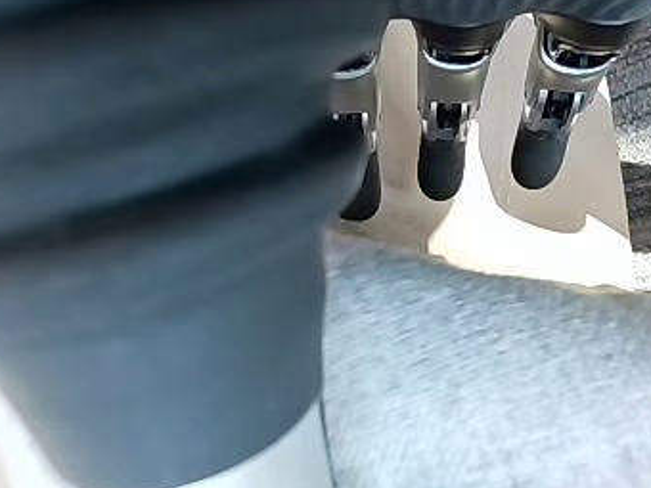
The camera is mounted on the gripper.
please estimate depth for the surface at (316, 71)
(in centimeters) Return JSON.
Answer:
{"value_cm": 6.3}
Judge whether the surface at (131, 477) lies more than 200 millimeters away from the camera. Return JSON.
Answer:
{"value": false}
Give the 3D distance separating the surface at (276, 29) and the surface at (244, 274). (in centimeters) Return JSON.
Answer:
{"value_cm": 2.6}
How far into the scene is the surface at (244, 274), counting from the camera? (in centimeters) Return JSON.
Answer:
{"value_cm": 6.5}
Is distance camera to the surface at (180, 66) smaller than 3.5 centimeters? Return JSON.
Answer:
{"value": false}
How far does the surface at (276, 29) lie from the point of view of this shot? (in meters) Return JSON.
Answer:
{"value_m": 0.056}
